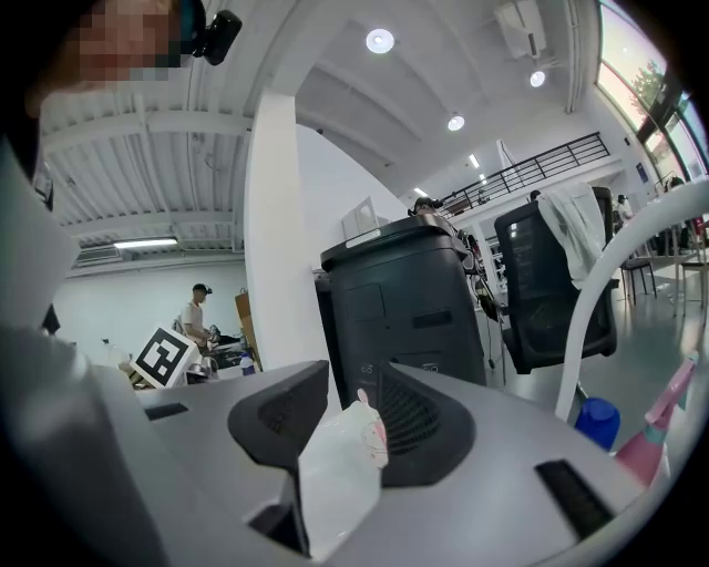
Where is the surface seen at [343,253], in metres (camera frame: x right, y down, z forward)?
(-0.040, -0.097, 0.586)

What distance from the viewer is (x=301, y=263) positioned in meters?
0.651

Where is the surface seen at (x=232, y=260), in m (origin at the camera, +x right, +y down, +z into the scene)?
(-2.859, -0.458, 3.364)

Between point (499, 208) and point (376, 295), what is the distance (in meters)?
5.478

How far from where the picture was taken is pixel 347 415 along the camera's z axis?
38.1cm

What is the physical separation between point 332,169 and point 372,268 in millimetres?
2341

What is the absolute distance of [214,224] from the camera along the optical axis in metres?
2.444

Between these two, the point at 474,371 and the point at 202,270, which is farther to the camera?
the point at 202,270

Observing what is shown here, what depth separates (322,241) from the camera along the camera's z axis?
1.822m

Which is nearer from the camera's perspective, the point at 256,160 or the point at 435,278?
the point at 435,278

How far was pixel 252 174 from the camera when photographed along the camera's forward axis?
0.571 m

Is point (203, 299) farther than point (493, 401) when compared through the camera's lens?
Yes

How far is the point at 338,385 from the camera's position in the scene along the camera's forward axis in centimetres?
65.1

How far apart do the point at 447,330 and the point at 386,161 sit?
6.295 m

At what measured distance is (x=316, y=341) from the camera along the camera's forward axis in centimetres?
61.9

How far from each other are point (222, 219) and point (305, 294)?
8.976 feet

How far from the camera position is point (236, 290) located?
3.315 metres

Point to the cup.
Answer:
[338,471]
